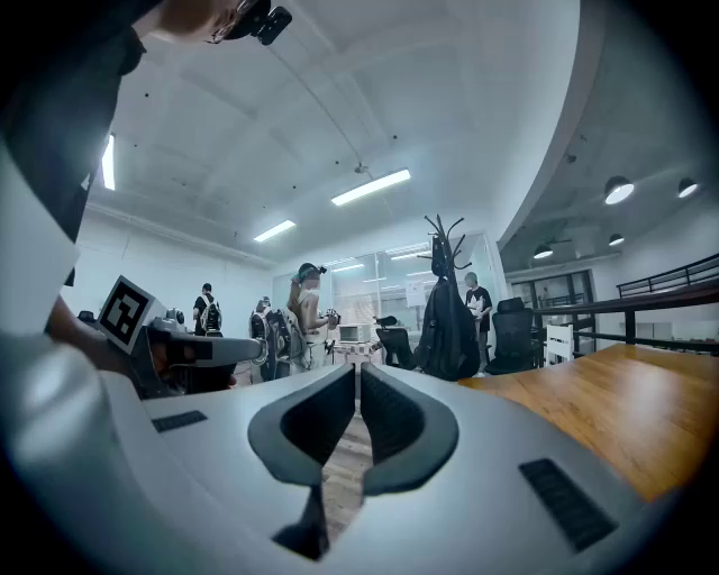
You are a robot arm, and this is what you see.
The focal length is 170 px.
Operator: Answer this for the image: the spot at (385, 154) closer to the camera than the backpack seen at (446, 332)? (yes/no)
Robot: no
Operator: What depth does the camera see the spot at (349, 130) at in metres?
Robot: About 1.98 m from the camera.
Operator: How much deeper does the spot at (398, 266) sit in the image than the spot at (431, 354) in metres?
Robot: 2.35 m behind.
